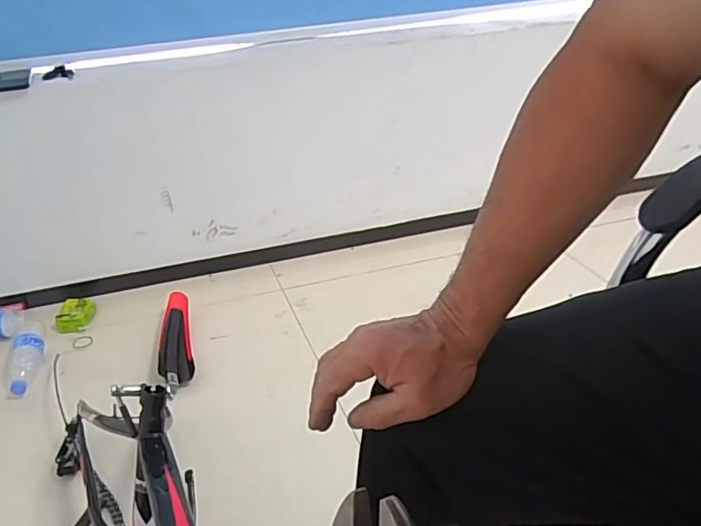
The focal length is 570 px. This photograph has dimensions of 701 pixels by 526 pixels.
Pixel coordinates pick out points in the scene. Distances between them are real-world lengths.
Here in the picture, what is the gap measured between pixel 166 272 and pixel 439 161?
32.24 inches

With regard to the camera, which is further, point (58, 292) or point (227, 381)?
point (58, 292)

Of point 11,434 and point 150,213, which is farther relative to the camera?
point 150,213

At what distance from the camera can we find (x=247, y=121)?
4.326 feet

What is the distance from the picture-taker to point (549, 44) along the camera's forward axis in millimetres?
1557

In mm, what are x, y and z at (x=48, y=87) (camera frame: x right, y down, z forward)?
(-625, -364, 1117)

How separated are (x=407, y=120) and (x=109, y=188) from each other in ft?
2.566

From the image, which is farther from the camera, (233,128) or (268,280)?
(268,280)

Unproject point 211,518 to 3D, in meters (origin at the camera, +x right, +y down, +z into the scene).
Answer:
(-0.226, 0.419, 0.889)

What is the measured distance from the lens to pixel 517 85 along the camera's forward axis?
1.600m

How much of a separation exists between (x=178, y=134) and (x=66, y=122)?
24.0cm

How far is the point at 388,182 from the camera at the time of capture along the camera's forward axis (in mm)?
1620

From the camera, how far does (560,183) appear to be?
40.3cm

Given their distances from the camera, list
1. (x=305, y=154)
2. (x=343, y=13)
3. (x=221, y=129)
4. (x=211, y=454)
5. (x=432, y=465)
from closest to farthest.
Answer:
(x=432, y=465) < (x=211, y=454) < (x=221, y=129) < (x=305, y=154) < (x=343, y=13)

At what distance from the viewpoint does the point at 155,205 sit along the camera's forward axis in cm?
136.7

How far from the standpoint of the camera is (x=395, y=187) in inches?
64.40

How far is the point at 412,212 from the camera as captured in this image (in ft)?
5.566

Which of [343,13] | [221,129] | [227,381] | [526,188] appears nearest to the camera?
[526,188]

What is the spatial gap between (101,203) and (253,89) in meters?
0.453

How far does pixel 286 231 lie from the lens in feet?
5.167

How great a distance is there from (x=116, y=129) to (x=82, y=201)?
207mm

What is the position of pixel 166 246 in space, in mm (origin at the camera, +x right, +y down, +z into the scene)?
(-482, -43, 1435)

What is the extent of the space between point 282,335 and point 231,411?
0.901 feet
